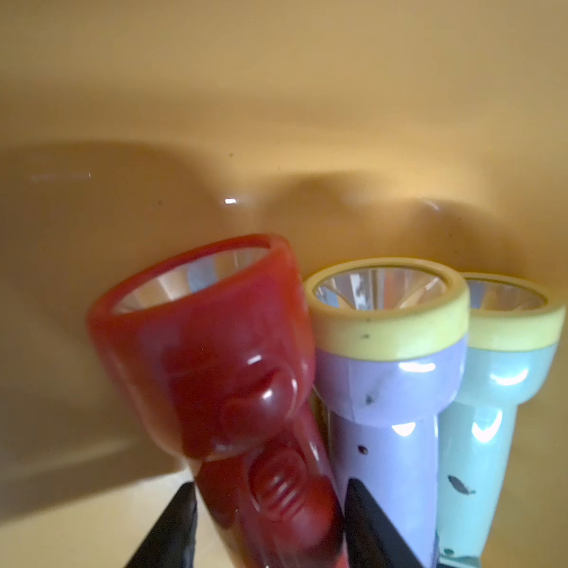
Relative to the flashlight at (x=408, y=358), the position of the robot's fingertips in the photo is lower.
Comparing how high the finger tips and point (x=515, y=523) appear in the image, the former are higher.
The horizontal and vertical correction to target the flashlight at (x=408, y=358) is 33 millimetres right and 43 millimetres up.
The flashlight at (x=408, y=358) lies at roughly 76 millimetres from the camera.
